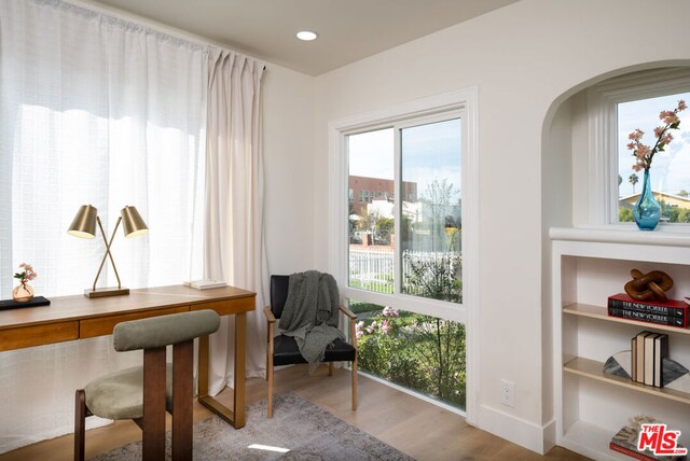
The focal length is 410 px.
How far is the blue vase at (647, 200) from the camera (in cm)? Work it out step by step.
Endpoints: (647, 168), (647, 230)
Actual size ≈ 33.2 cm
Apparent size = 230 - 168 = 62 px
Distance = focal length · actual size / apparent size = 410 · 33.2 / 62 = 219.5 cm
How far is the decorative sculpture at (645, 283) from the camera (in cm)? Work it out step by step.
Endpoints: (624, 284), (672, 288)
Actual size ≈ 25.2 cm
Apparent size = √((672 - 624)² + (288 - 284)²) = 48 px
Distance = focal length · actual size / apparent size = 410 · 25.2 / 48 = 215.2 cm
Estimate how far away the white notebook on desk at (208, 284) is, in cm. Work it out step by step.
Endpoints: (183, 284), (227, 284)
Actual size ≈ 30.1 cm
Apparent size = 227 - 183 = 44 px
Distance = focal length · actual size / apparent size = 410 · 30.1 / 44 = 280.5 cm
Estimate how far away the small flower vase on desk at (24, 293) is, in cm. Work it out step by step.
Endpoints: (12, 292), (34, 292)
Actual size ≈ 12.1 cm
Apparent size = 34 - 12 = 22 px
Distance = focal length · actual size / apparent size = 410 · 12.1 / 22 = 225.5 cm
